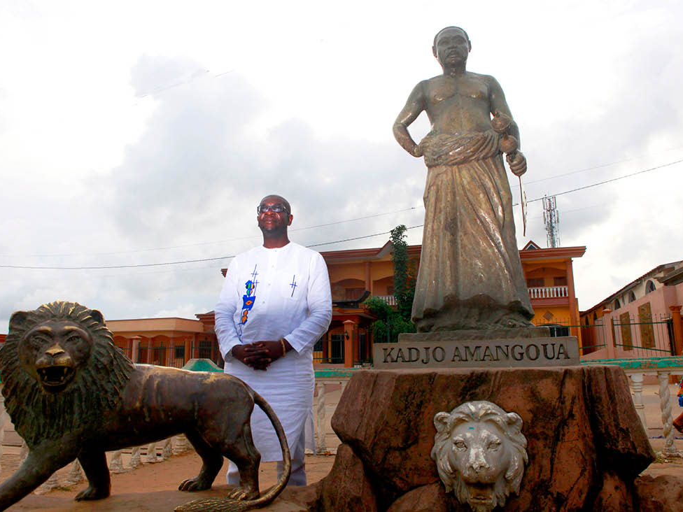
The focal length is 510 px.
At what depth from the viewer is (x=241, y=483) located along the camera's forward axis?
6.60 ft

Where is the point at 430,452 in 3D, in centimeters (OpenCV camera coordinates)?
(38, 84, 218)

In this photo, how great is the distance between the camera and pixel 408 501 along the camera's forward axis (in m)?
2.15

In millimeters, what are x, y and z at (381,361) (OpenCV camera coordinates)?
(210, 557, 2687)

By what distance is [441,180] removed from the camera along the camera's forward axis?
3.25m

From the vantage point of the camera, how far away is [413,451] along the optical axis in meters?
2.21

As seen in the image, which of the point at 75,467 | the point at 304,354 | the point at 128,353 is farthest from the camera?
the point at 128,353

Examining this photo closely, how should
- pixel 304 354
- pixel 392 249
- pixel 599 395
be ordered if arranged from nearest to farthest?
pixel 599 395 → pixel 304 354 → pixel 392 249

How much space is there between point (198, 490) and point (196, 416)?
46 centimetres

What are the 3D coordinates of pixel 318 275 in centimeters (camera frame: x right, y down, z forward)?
(-13, 10, 274)

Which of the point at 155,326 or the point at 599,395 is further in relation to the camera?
the point at 155,326

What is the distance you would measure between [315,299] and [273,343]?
35 cm

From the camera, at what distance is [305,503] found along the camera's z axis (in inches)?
84.9

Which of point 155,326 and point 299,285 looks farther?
point 155,326

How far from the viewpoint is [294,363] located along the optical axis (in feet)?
8.42

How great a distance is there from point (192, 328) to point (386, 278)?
861 centimetres

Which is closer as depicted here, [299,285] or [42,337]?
[42,337]

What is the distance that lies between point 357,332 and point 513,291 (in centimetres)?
1445

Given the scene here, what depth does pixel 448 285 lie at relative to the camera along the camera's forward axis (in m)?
3.08

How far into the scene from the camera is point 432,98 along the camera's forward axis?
3463 millimetres

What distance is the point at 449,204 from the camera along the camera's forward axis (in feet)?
10.5

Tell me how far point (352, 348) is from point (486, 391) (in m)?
12.8

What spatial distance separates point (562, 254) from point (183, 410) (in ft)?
63.1
